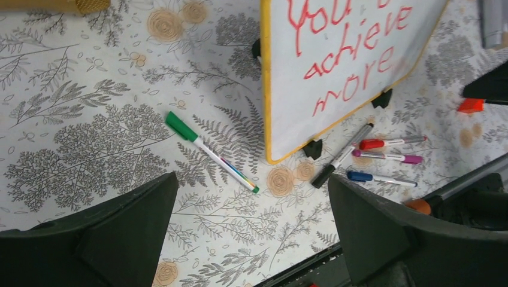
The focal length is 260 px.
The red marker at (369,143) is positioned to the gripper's right.
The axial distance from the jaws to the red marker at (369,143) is 17.3cm.
